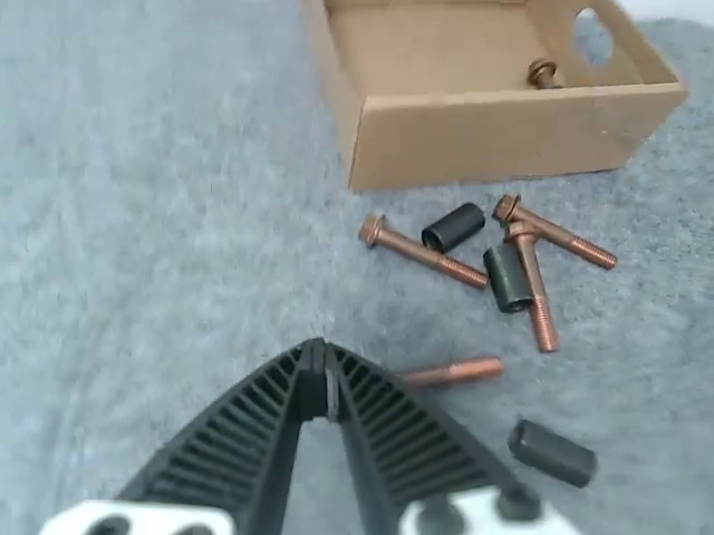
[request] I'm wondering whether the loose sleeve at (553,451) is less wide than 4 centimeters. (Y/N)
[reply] Y.
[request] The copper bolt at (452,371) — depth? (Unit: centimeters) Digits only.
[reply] 24.2
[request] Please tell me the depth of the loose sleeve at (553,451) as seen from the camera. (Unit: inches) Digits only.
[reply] 8.8
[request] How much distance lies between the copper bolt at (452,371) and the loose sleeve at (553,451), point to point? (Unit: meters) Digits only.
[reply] 0.055
